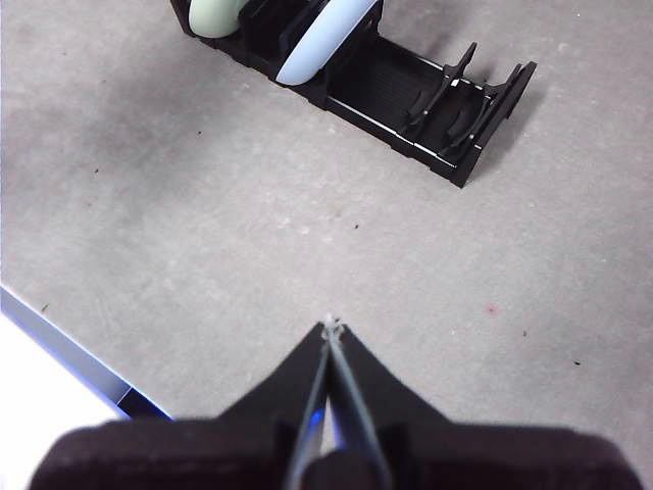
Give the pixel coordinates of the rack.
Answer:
[439, 107]

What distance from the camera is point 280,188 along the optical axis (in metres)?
0.510

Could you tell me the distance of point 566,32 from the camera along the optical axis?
0.567m

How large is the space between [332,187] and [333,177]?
1.3 cm

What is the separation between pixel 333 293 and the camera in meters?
0.467

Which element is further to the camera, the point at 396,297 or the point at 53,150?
the point at 53,150

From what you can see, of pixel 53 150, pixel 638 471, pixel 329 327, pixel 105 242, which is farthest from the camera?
pixel 53 150

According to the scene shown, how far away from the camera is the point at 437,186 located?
50.4 cm

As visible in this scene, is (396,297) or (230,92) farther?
(230,92)

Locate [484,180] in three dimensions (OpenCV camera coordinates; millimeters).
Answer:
(164, -69, 505)

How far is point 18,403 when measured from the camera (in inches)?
17.31

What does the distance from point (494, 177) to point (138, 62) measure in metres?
0.450

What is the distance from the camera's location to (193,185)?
51.2 centimetres

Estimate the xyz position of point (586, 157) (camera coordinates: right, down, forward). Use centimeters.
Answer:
(27.6, -9.4, 50.8)

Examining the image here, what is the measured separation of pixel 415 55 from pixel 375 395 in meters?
0.523

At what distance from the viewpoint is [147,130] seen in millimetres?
538

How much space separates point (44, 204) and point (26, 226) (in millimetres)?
29

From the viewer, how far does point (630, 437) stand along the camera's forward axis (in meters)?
0.413
